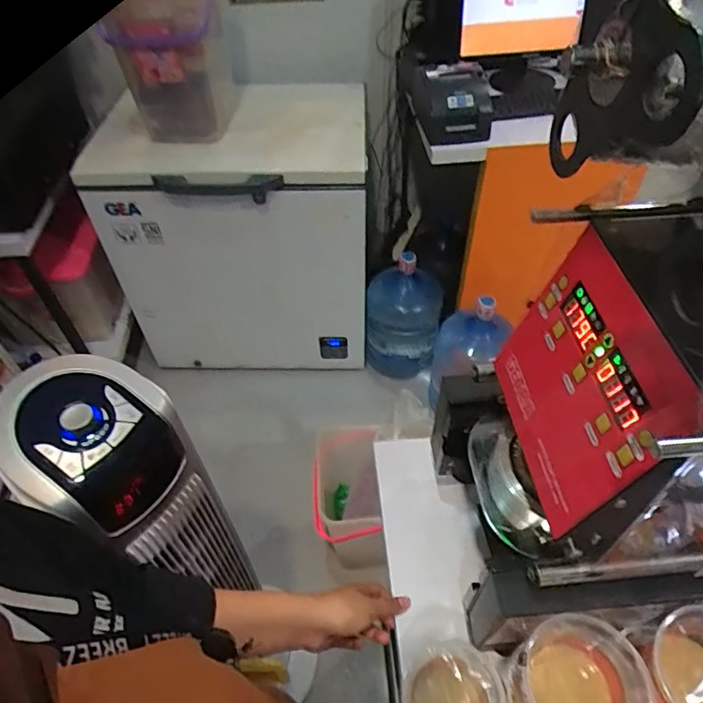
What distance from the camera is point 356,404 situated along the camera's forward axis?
2040mm

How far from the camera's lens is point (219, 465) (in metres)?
1.817

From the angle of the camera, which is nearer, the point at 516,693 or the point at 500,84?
the point at 516,693

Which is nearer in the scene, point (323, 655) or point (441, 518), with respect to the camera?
point (441, 518)

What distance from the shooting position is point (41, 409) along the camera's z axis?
52.9 centimetres

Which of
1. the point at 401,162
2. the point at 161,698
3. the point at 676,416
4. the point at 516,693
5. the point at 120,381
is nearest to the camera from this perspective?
the point at 161,698

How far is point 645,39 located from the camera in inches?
11.42

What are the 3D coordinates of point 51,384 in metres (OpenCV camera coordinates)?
(-0.318, 0.035, 0.550)

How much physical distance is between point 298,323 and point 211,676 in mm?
1650

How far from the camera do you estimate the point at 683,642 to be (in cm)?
43.3

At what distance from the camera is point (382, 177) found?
6.834 ft

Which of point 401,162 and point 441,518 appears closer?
point 441,518

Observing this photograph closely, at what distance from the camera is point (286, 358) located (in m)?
2.023

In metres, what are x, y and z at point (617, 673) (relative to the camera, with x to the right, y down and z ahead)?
(0.205, 0.248, 0.398)

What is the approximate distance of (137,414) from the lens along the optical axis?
1.824 ft

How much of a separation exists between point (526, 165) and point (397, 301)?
604 millimetres

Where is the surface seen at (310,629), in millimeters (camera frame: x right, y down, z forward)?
(-43, 293, 547)

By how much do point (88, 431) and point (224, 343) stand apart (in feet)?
4.753

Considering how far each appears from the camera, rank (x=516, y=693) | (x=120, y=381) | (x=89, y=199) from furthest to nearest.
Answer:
(x=89, y=199)
(x=120, y=381)
(x=516, y=693)

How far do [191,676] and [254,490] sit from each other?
1.460 metres

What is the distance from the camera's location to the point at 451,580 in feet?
2.053

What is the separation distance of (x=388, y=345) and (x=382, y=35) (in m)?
1.105

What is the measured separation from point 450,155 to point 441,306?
554 mm
